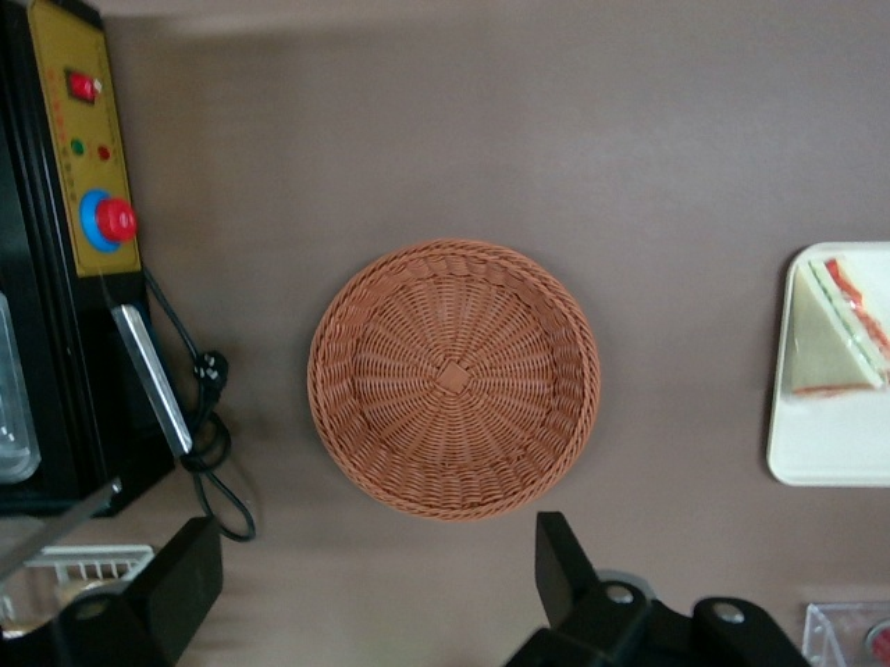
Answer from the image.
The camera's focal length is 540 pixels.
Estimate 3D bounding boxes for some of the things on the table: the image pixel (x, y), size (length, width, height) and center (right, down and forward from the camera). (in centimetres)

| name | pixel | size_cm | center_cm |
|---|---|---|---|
| brown wicker basket | [456, 380] | [28.5, 28.3, 5.9] | [0.9, 5.0, 56.9] |

